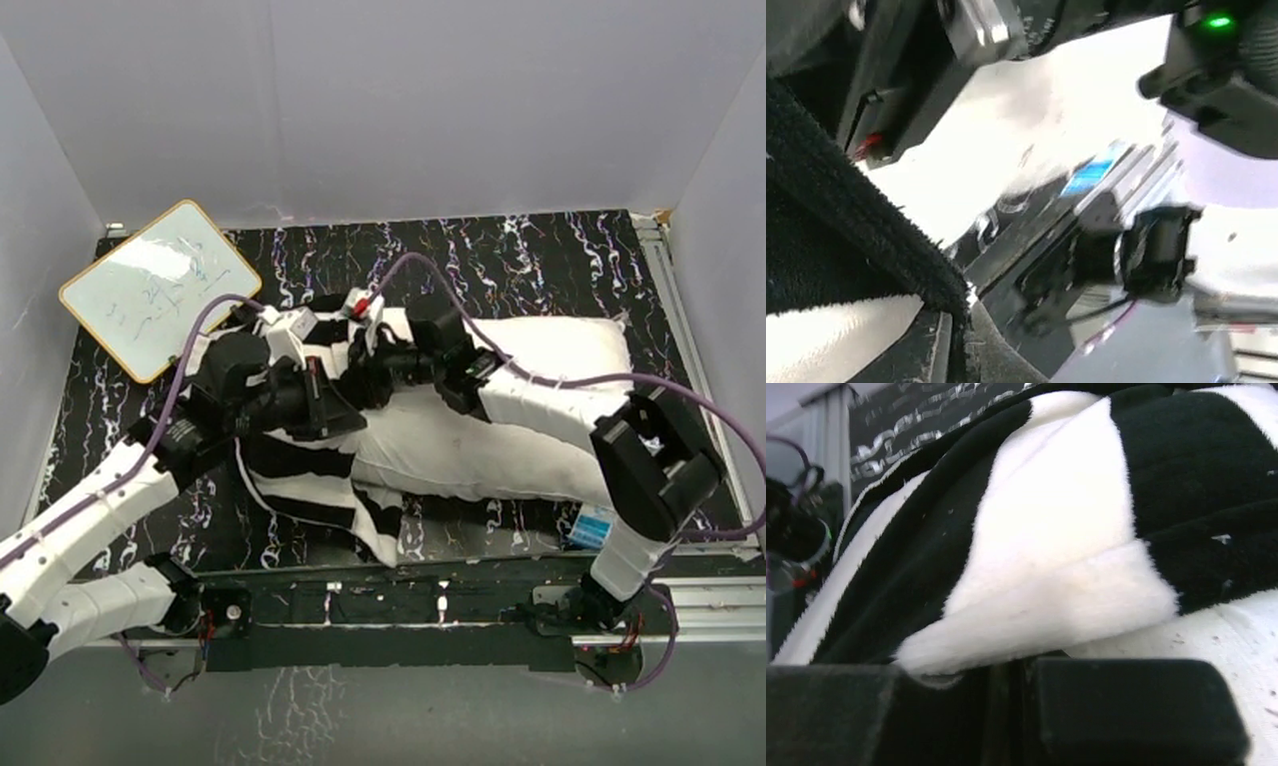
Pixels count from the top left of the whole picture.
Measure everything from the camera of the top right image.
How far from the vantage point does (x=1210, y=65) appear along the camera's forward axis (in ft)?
0.596

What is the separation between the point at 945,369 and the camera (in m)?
0.087

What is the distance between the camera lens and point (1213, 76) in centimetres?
18.1

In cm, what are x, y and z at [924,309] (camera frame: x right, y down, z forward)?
(-2.4, 2.9, 12.5)

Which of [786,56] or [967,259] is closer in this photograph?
[786,56]

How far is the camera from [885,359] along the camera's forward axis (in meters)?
0.091

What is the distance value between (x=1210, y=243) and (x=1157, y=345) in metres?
0.297

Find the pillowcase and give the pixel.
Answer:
(852, 217)

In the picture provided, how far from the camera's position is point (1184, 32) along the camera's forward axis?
0.197 metres

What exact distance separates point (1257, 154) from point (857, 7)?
0.158 m

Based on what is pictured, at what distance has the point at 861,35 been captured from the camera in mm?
105

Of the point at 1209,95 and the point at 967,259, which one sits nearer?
the point at 1209,95

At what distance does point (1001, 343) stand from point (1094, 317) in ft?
1.669

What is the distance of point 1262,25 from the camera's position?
172 mm

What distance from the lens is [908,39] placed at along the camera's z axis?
116 millimetres

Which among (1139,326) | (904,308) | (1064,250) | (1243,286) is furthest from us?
(1139,326)

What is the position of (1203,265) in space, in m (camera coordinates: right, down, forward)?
(0.152, 0.063, 0.461)

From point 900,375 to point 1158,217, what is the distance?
0.440 meters
